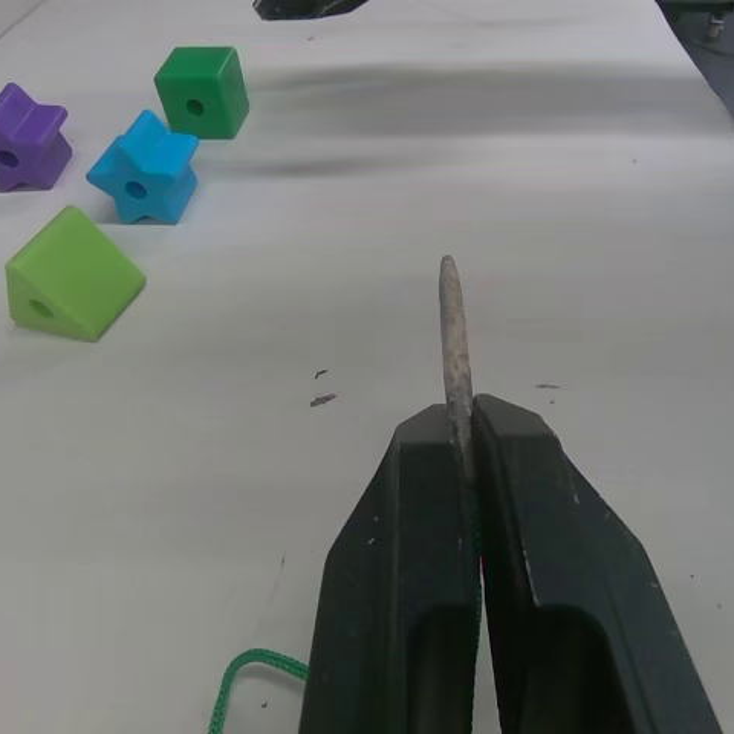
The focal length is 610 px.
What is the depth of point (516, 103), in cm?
27.9
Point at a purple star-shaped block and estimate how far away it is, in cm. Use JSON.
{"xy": [14, 138], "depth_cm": 23.1}
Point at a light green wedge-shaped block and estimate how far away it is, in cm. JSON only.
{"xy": [71, 276], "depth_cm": 18.2}
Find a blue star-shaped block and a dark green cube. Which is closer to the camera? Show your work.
Blue star-shaped block: at (142, 170), depth ≈ 20.9 cm
Dark green cube: at (202, 92), depth ≈ 25.1 cm
Depths: 20.9 < 25.1
Answer: blue star-shaped block
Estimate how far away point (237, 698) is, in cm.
11.9
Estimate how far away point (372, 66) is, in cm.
31.0
